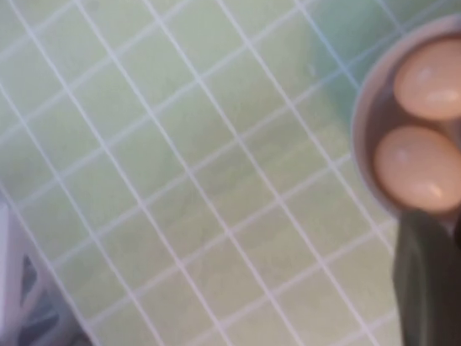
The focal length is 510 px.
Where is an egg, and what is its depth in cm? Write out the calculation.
Position in the image: (440, 85)
Edge pixels: (434, 43), (445, 119)
Size in the image = sqrt((445 - 434)^2 + (119 - 43)^2) = 77 px
Real size: about 4.2 cm
Depth = focal length * real size / size in the image = 510 * 4.2 / 77 = 27.8 cm
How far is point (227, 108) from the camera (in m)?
0.332
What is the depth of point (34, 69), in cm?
36.0
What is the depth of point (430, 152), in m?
0.269
